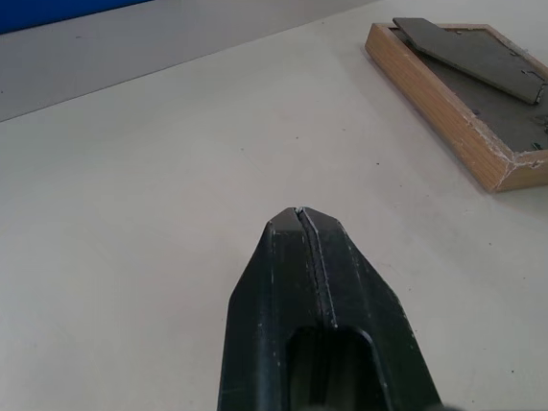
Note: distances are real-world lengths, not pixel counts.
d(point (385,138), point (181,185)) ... 12.3 cm.
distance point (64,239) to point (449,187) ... 18.6 cm.
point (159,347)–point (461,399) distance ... 10.4 cm.
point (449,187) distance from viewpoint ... 20.4 cm.
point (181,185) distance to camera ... 17.0 cm.
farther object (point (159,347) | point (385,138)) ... Point (385,138).
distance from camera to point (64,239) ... 14.4 cm.
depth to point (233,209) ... 16.5 cm.
